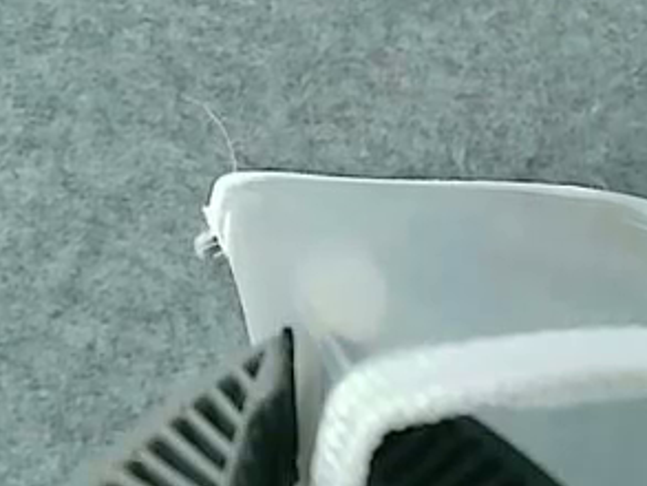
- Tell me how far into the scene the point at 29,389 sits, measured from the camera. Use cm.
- 32.6 centimeters
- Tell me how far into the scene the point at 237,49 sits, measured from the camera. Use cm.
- 37.3 centimeters
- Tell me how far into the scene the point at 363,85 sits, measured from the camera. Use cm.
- 36.8 centimeters
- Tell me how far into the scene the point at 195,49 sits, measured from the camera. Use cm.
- 37.3 centimeters
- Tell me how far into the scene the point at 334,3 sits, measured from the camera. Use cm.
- 38.2 centimeters
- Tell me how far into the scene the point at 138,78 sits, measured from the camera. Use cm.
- 36.8 centimeters
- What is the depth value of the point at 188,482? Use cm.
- 10.7 centimeters
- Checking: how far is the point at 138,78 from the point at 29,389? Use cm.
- 11.7 centimeters
